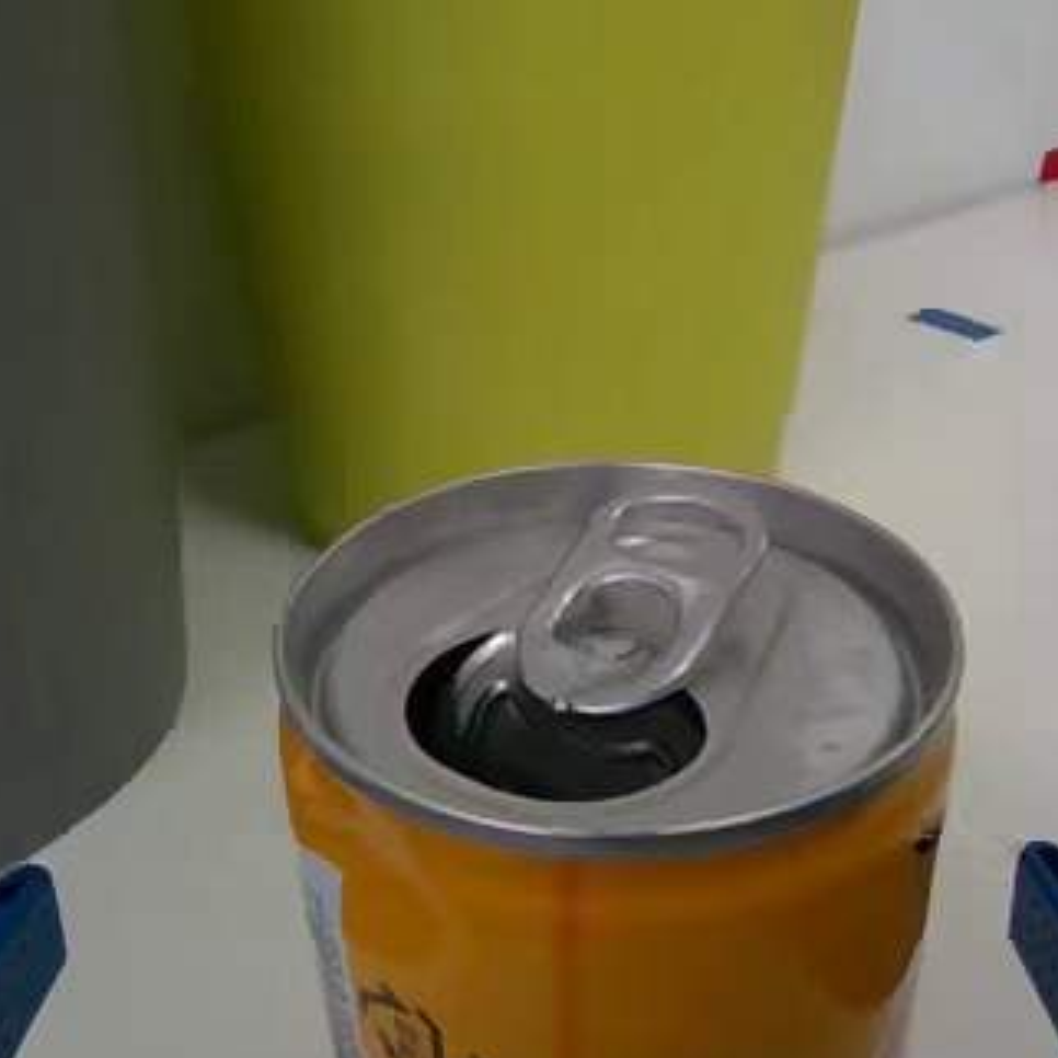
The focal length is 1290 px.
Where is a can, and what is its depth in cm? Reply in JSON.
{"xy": [619, 882], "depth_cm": 7.9}
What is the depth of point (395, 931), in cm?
8.8
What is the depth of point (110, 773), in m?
0.285
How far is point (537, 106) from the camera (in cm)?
28.6
